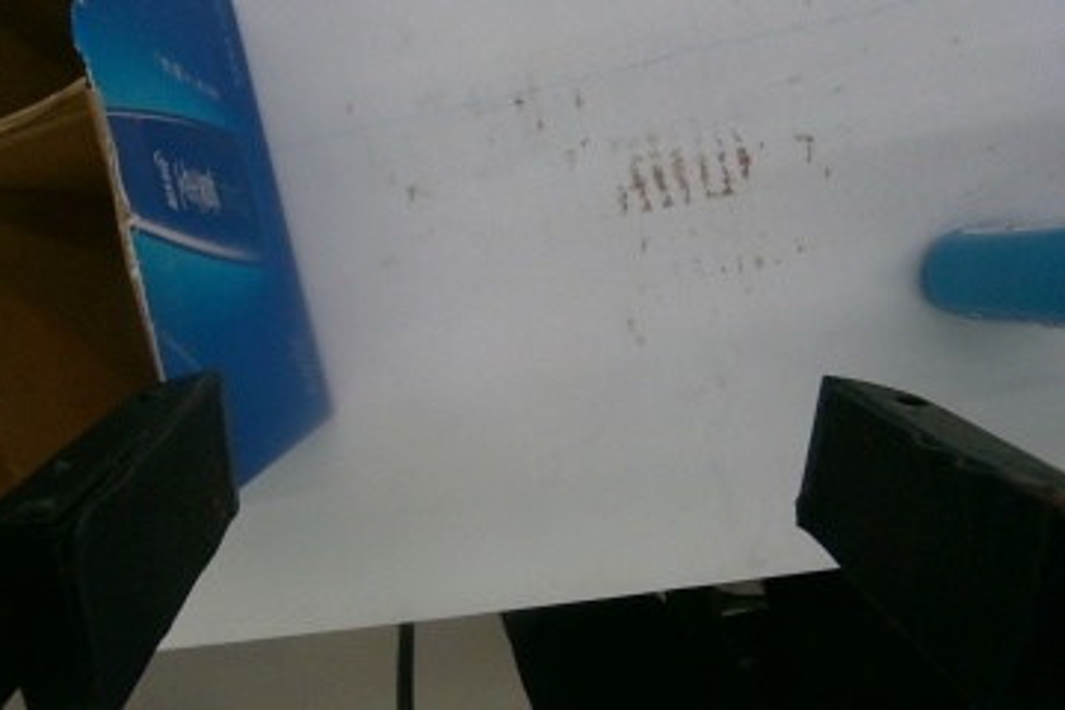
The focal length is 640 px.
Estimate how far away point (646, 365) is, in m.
0.368
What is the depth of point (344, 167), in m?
0.365
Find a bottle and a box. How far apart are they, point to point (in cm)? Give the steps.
Bottle: pixel (1001, 273), depth ≈ 28.5 cm
Box: pixel (13, 267), depth ≈ 28.4 cm
Gap in the image plane ≈ 44.1 cm
Depth gap = 28.5 - 28.4 = 0.1 cm
Total distance = √(gap in the image plane² + depth gap²) = √(44.1² + 0.1²) = 44.1 cm
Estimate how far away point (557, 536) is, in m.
0.389
